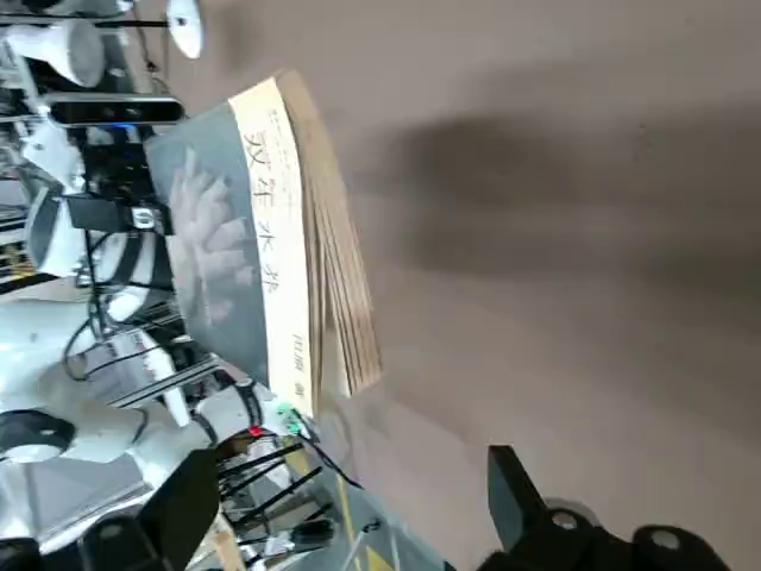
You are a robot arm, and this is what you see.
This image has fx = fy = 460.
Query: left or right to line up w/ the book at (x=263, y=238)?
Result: Relative to my fingers, the book at (x=263, y=238) is on my left.
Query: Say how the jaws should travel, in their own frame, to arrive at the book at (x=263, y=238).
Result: Measured from the fingertips in the gripper's frame, the book at (x=263, y=238) lies 0.064 metres left, 0.070 metres up and 0.131 metres forward.
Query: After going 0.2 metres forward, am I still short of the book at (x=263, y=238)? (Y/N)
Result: N
